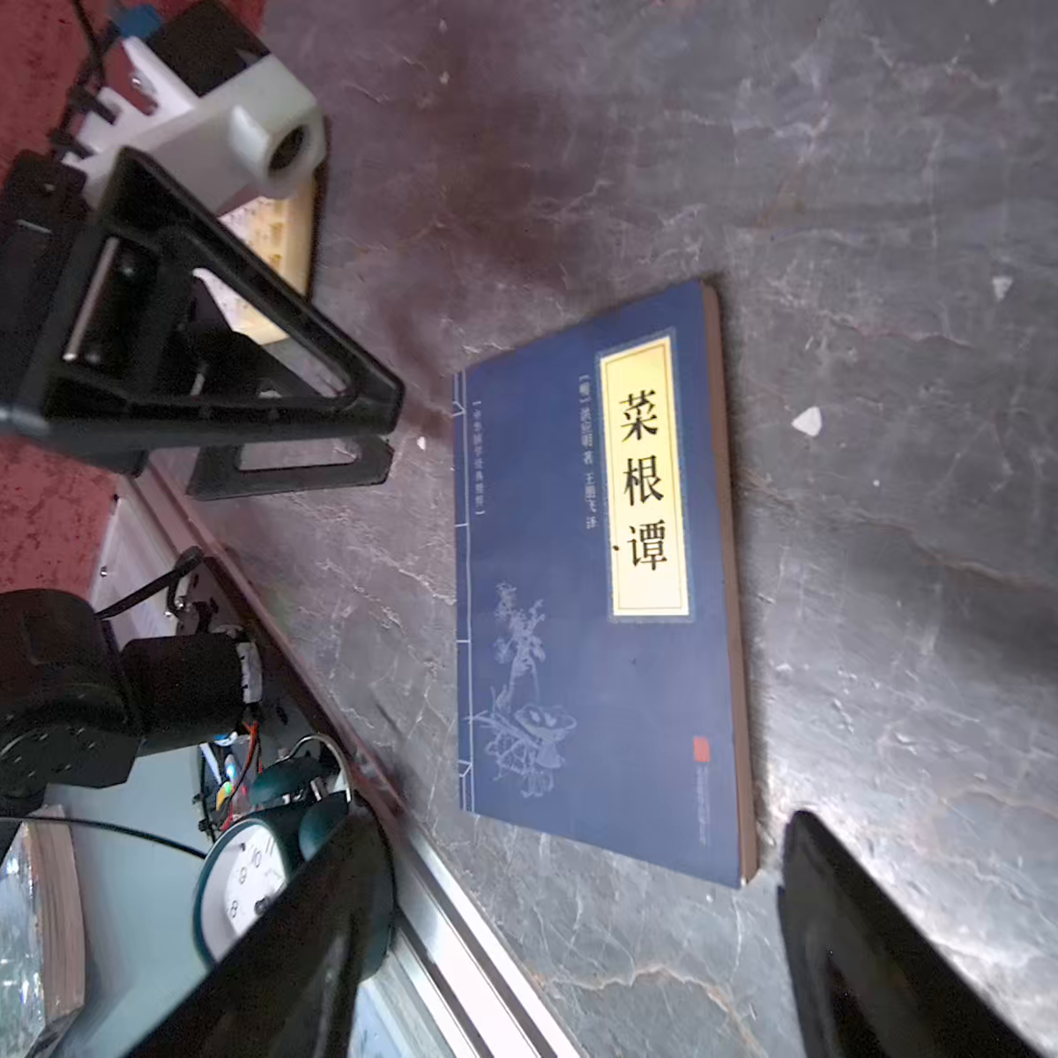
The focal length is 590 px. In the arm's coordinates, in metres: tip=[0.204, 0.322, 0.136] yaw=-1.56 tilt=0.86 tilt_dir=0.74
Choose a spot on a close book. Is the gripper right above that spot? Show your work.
Close book: at (599, 644)
Going straight down, the gripper lands at: (805, 734)
Gap right in the image: about -0.070 m
Gap up in the image: about 0.024 m
Image right, in the arm's axes = (cos(yaw), sin(yaw)) = (cos(-1.56), sin(-1.56)) = (0.011, -1.000)
Image up, in the arm's axes = (-sin(yaw), cos(yaw)) = (1.000, 0.011)
Move = gap right * image right + gap up * image up = -0.070 * (0.011, -1.000) + 0.024 * (1.000, 0.011) = (0.023, 0.070) m
Target = tip + move = (0.204, 0.322) + (0.023, 0.070) = (0.227, 0.392) m
Length of the move = sqrt(0.023^2 + 0.070^2) = 0.074 m
Lined up (within 0.02 m)? 0.074 >= 0.02, so no
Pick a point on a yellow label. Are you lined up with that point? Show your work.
Yellow label: at (641, 424)
Going straight down, the gripper lands at: (805, 734)
Gap right in the image: about -0.049 m
Gap up in the image: about 0.100 m
Image right, in the arm's axes = (cos(yaw), sin(yaw)) = (cos(-1.56), sin(-1.56)) = (0.011, -1.000)
Image up, in the arm's axes = (-sin(yaw), cos(yaw)) = (1.000, 0.011)
Move = gap right * image right + gap up * image up = -0.049 * (0.011, -1.000) + 0.100 * (1.000, 0.011) = (0.099, 0.050) m
Target = tip + move = (0.204, 0.322) + (0.099, 0.050) = (0.303, 0.372) m
Length of the move = sqrt(0.099^2 + 0.050^2) = 0.111 m
Lined up (within 0.02 m)? 0.111 >= 0.02, so no
